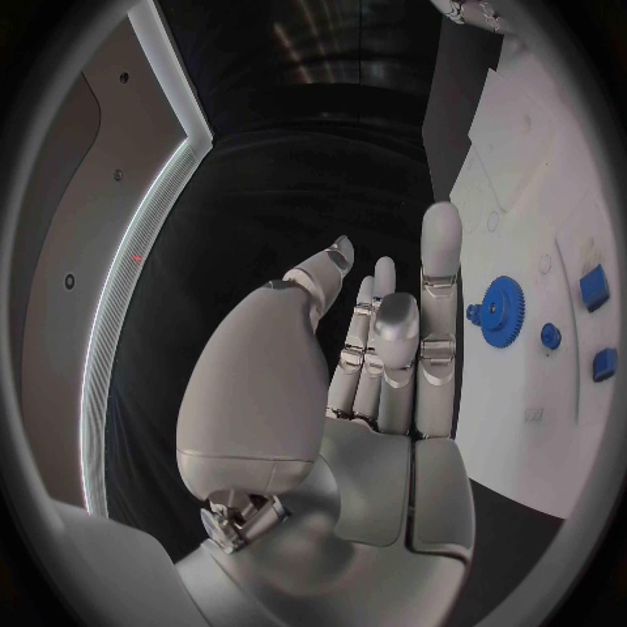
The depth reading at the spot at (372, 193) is 76.0 centimetres.
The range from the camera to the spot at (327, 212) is 77.1 centimetres.
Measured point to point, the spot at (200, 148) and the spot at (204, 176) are 44.4 centimetres apart.
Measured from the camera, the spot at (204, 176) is 112.6 centimetres away.
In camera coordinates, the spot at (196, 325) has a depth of 74.1 centimetres.
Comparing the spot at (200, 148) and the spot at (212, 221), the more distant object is the spot at (200, 148).
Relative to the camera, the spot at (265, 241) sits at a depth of 78.8 centimetres.
